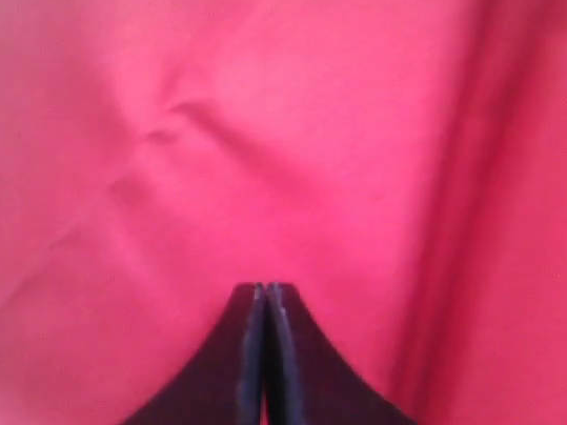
### Checking: how far is pixel x=506, y=96 from my camera right now, in cm? Answer in a sentence.
The distance from the camera to pixel x=506, y=96 is 11.6 centimeters.

### Find the distance between pixel x=176, y=368 and the camera. Answer in cm. Answer in a sentence.
Pixel x=176, y=368 appears at a camera distance of 13.8 centimeters.

### From pixel x=495, y=124, how far is pixel x=49, y=143, in cm? Answer in a sentence.
Pixel x=495, y=124 and pixel x=49, y=143 sit about 11.3 centimeters from each other.

### Judging from the image, how far is pixel x=26, y=344 from pixel x=211, y=344, in cm? Answer in a sentence.
The direct distance between pixel x=26, y=344 and pixel x=211, y=344 works out to 8.5 centimeters.

### Depth of pixel x=47, y=162 from the viewer, in cm? Answer in a sentence.
The camera sees pixel x=47, y=162 at a depth of 14.0 centimeters.

### From this vantage point, how far off is pixel x=211, y=344, in cm? Answer in a sentence.
Pixel x=211, y=344 is at a depth of 8.9 centimeters.

